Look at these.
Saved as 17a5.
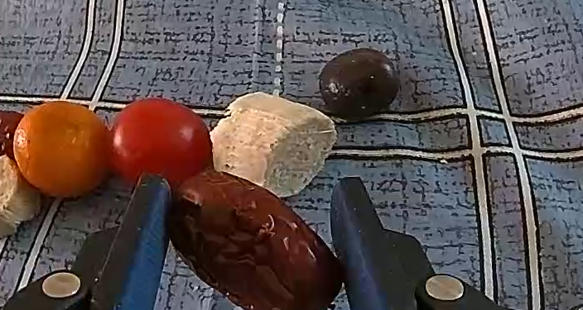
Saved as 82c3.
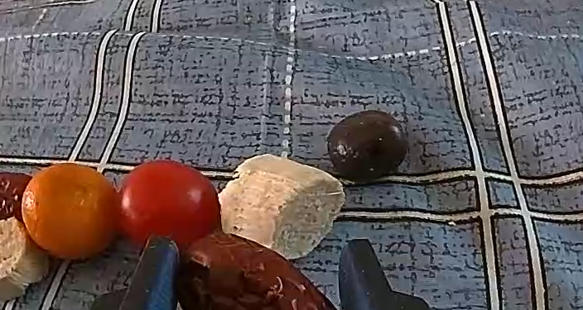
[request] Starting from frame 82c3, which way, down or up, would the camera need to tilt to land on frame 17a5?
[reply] Down
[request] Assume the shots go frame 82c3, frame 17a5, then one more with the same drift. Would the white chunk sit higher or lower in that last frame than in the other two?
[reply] Higher
